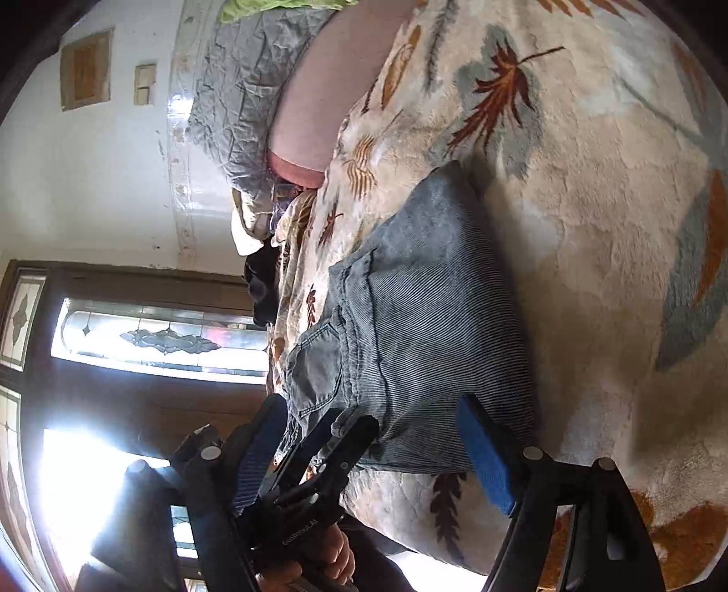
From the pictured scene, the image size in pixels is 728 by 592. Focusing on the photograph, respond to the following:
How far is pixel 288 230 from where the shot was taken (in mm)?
757

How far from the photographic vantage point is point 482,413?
9.3 centimetres

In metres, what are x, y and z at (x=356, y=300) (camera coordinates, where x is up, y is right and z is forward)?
(0.019, -0.011, 0.255)

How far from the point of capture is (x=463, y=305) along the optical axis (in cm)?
14.0

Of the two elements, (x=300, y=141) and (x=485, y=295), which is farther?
(x=300, y=141)

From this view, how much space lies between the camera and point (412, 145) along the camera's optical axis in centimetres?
22.0

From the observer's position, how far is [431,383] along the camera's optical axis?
0.535 feet

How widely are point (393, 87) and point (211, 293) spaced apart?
1391mm

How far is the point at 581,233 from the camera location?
0.09 metres

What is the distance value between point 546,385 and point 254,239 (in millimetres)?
944

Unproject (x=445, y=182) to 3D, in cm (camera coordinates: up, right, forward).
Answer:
(8.9, 4.9, 15.9)

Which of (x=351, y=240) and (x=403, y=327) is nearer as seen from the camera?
(x=403, y=327)

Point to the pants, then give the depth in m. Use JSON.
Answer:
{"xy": [422, 318], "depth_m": 0.178}

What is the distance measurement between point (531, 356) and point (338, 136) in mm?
619

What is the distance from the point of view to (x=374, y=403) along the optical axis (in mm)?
220

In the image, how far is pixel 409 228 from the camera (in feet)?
0.66

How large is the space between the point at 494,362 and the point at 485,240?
6.6cm

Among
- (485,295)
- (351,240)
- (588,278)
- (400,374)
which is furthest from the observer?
(351,240)
